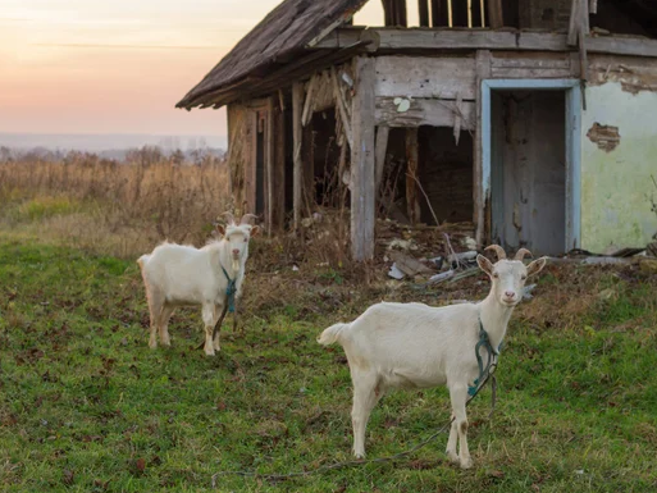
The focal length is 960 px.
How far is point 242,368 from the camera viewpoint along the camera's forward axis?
31.5ft

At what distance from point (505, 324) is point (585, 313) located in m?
4.32

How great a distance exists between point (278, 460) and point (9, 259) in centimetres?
1052

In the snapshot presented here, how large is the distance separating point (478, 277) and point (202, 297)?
441cm

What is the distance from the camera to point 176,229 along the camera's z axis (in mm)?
18173

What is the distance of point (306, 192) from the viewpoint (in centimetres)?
1635

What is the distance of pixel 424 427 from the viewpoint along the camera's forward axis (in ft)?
25.4

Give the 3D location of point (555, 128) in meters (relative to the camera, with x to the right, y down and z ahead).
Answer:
(3.82, -1.99, 16.20)

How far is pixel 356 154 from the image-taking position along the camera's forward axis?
13742 mm

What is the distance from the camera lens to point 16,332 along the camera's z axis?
35.6 ft

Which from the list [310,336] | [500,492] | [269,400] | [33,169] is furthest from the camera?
[33,169]

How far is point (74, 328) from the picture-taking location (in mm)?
11280

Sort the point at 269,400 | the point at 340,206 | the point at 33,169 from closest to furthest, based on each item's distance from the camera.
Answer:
1. the point at 269,400
2. the point at 340,206
3. the point at 33,169

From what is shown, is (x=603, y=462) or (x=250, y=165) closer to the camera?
(x=603, y=462)

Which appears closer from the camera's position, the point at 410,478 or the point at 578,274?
the point at 410,478

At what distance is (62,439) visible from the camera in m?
7.37

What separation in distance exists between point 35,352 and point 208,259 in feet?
6.64

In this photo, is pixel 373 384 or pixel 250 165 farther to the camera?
pixel 250 165

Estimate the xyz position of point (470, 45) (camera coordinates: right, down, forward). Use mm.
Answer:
(2055, -2906, 13890)

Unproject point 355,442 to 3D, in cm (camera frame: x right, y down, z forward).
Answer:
(19, 140, 689)

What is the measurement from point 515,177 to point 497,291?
33.1 ft

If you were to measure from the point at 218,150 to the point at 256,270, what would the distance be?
83.7 ft

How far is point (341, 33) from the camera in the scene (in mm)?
13497
